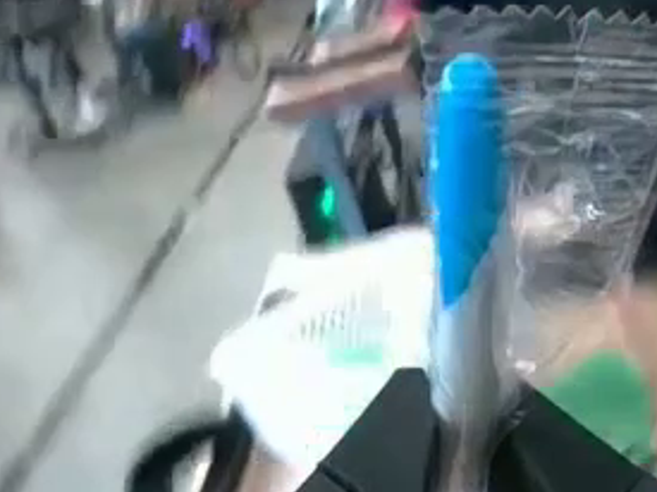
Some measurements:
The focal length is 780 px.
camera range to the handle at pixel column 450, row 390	9 centimeters
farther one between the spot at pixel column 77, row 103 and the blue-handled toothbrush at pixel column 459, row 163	the spot at pixel column 77, row 103
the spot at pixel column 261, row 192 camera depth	426 centimeters
